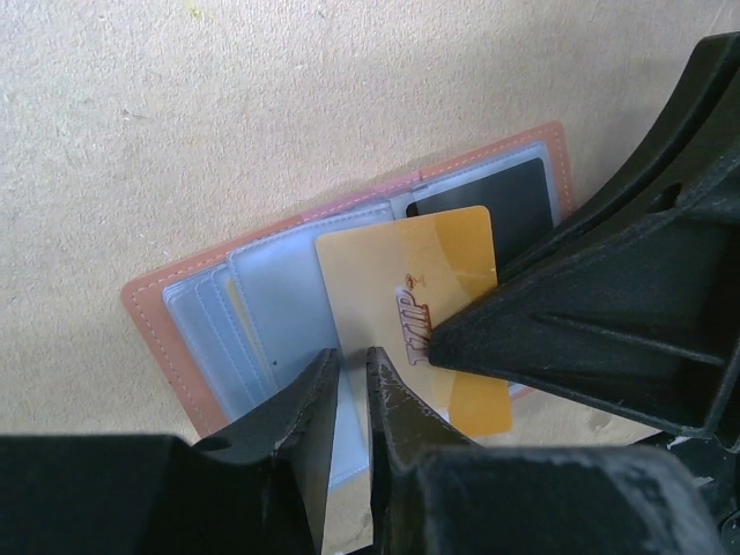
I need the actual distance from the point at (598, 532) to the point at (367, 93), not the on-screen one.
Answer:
Roughly 0.137 meters
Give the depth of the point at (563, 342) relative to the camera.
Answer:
Roughly 0.135 meters
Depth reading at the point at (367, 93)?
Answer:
Roughly 0.142 meters
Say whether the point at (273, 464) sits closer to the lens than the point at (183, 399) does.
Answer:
Yes
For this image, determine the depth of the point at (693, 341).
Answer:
Roughly 0.121 meters
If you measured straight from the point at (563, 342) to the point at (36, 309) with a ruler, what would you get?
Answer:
Roughly 0.156 meters
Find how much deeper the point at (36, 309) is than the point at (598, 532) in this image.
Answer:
Roughly 0.101 meters
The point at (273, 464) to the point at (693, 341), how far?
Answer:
Roughly 0.119 meters
